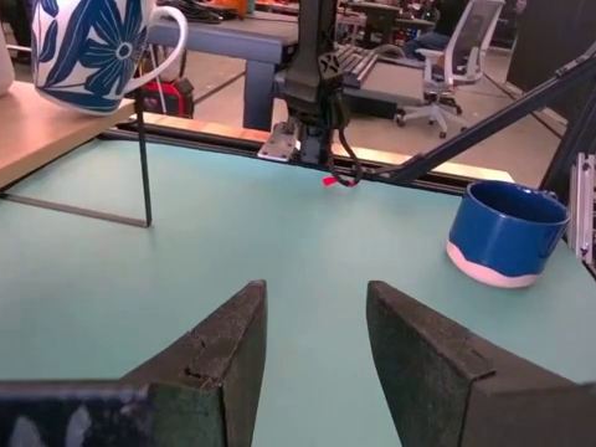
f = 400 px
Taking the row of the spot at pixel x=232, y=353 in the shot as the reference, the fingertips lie above it.
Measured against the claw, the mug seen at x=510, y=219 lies right.
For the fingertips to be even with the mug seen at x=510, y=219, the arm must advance 28.7cm.
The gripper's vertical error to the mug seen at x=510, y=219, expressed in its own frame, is 7.4cm down.
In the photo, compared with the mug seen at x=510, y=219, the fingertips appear lower.
